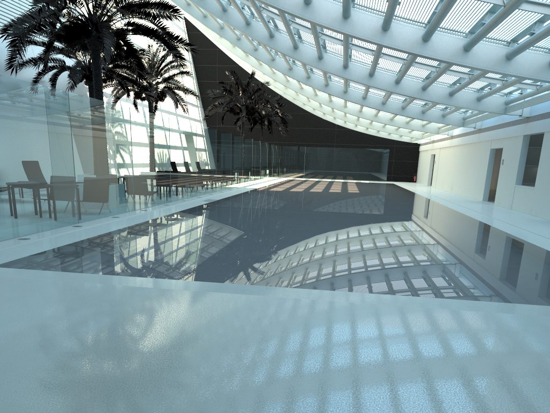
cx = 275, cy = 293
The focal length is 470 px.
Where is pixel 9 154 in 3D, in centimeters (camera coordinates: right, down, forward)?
(-449, -235, 791)

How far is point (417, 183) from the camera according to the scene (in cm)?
3975

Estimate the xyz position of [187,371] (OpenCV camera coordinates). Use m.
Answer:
(-0.62, 0.55, 3.34)

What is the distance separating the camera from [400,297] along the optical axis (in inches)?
217

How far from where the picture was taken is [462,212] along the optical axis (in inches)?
630

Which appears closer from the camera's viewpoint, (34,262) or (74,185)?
(34,262)

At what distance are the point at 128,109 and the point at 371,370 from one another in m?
11.0

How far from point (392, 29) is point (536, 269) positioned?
22.3 ft

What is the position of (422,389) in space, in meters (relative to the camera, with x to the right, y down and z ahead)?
(1.00, 0.65, 3.19)

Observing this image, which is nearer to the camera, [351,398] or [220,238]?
[351,398]

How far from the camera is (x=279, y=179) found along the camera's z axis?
37978 millimetres

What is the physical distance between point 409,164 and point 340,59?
2579cm

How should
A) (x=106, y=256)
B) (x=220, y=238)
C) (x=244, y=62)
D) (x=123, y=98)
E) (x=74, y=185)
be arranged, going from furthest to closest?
(x=244, y=62) > (x=123, y=98) > (x=74, y=185) > (x=220, y=238) > (x=106, y=256)

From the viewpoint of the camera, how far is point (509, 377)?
3.42m

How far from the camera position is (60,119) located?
9263 mm

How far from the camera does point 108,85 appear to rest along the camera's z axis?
2288 cm

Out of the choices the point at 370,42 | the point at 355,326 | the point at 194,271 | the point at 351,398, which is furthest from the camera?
the point at 370,42

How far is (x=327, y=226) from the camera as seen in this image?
11489 millimetres

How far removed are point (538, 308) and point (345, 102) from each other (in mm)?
23739

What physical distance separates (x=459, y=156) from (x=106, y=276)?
24.7 m

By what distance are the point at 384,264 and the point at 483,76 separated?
338 inches

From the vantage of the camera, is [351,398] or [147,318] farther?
[147,318]

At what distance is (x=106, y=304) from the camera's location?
15.6 ft
